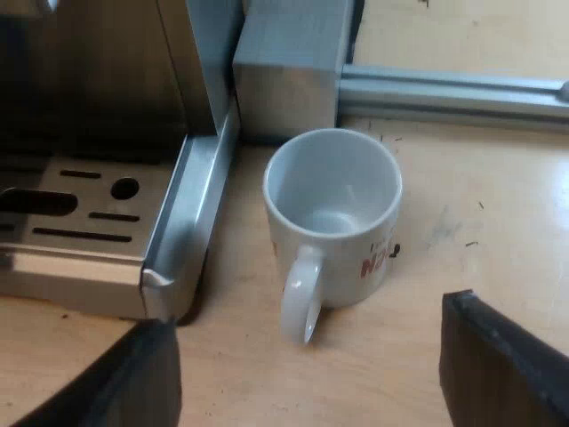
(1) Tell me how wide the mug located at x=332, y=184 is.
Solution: roughly 0.074 m
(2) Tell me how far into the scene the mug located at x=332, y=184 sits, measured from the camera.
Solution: It's about 0.375 m away.
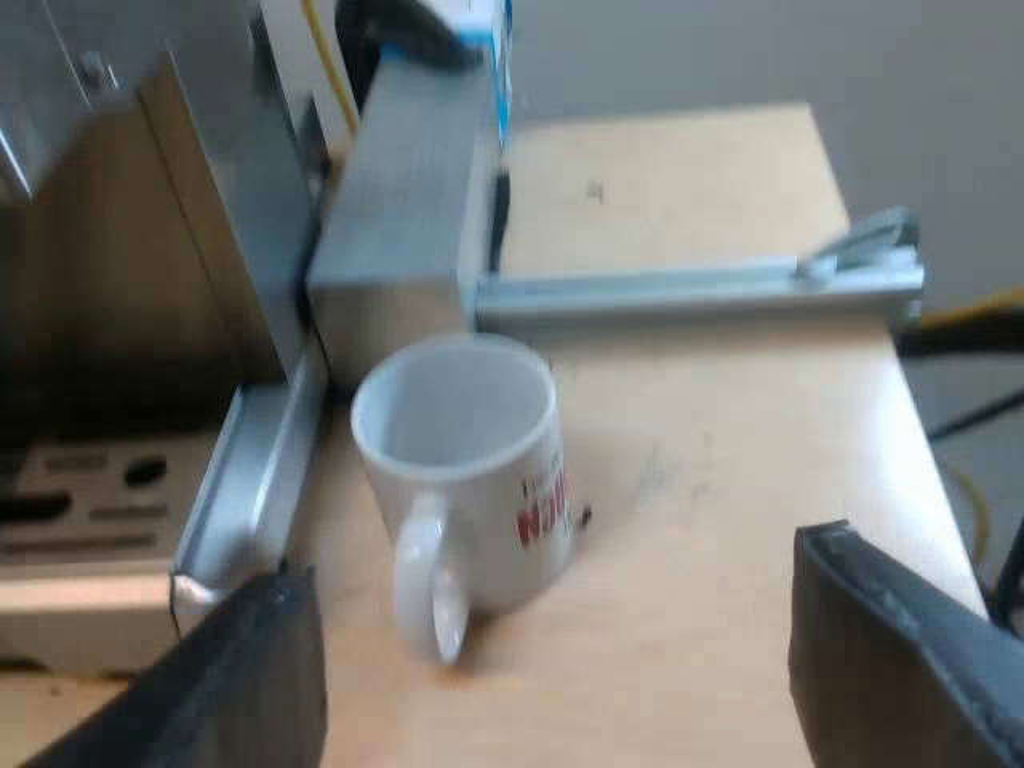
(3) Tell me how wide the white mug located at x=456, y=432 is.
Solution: roughly 0.074 m
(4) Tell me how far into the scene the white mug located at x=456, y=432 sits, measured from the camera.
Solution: It's about 0.444 m away.
